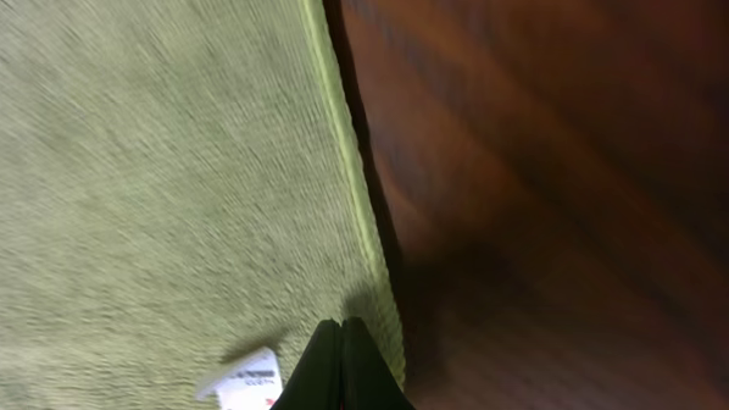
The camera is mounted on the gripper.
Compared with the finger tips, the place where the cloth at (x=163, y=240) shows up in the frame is higher.
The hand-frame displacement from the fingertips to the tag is 1 in left, 1 in down and 1 in forward.
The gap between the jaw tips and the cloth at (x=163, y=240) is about 2 in.
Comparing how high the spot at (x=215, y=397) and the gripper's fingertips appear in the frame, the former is lower.
